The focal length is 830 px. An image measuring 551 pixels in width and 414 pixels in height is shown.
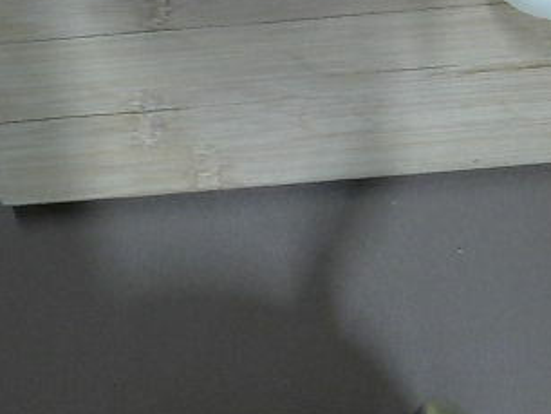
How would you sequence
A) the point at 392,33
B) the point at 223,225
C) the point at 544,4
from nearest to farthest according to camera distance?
the point at 544,4, the point at 392,33, the point at 223,225

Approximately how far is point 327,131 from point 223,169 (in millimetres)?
44

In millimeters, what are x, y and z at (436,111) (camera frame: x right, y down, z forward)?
(62, -37, 324)

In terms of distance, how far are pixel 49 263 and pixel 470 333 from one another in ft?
0.591

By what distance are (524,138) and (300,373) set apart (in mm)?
136

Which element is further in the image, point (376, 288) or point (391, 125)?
point (376, 288)

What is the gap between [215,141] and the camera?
325 mm

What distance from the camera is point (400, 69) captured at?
320 millimetres

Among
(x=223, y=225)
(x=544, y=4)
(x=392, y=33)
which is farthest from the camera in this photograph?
(x=223, y=225)

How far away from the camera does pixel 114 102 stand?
321 mm

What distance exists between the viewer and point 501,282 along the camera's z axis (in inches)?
14.05

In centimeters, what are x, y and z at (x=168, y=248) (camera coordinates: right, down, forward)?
(-4.5, 1.7, 35.2)

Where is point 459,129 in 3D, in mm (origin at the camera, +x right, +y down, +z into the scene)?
(72, -30, 326)

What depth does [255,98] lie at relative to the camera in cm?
32.1

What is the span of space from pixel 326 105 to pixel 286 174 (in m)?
0.031

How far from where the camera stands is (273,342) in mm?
362

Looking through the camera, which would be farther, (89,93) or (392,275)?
(392,275)

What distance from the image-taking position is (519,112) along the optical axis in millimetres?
325

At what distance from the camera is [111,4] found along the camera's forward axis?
0.312 meters

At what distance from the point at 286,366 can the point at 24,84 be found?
160 millimetres

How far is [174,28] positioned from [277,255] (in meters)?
0.104

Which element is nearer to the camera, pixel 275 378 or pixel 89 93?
pixel 89 93

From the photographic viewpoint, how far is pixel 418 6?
12.35 inches
